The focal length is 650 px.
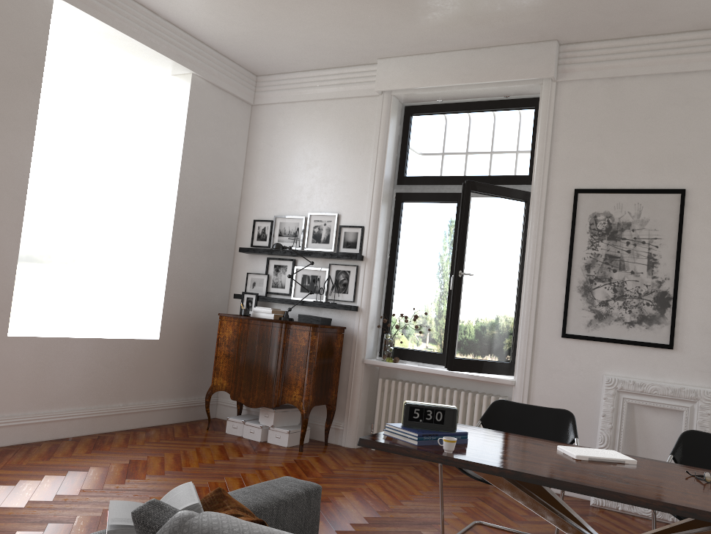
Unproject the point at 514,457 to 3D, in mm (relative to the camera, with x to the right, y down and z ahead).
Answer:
(754, 904, 3075)

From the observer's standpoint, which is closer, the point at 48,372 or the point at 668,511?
the point at 668,511

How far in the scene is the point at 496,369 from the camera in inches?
237

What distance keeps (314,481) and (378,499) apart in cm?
58

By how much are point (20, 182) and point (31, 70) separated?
2.94ft

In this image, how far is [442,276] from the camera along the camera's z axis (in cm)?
660

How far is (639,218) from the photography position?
18.1 ft

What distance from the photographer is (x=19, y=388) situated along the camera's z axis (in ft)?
17.3

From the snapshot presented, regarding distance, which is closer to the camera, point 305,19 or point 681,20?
point 681,20

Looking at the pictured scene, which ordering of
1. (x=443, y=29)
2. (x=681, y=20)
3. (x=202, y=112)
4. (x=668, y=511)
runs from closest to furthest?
(x=668, y=511)
(x=681, y=20)
(x=443, y=29)
(x=202, y=112)

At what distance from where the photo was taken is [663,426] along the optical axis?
5.25 m

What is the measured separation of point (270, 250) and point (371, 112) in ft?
5.99

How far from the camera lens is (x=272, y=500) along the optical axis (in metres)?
2.35

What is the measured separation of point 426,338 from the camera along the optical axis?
6.60 metres

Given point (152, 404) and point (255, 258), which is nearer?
point (152, 404)

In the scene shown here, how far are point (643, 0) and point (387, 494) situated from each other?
4.29 meters

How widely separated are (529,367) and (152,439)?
350cm

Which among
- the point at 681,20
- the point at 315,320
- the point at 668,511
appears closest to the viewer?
the point at 668,511

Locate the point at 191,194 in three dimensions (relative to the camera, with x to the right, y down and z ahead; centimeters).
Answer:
(-173, -77, 688)

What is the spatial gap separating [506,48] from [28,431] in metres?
5.39

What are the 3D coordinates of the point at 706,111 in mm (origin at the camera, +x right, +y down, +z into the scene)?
(2896, -1277, 5371)

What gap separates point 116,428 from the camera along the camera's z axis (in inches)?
242

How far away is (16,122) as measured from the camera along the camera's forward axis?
514cm
